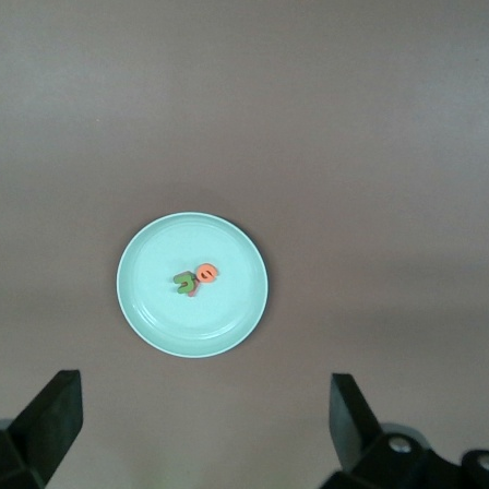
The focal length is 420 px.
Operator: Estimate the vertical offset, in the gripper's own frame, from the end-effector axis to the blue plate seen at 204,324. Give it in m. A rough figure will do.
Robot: down: 0.12m
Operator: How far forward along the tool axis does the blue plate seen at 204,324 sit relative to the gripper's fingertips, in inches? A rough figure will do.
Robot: 16in
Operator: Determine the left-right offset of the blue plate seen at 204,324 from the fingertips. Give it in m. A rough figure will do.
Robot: left: 0.03m
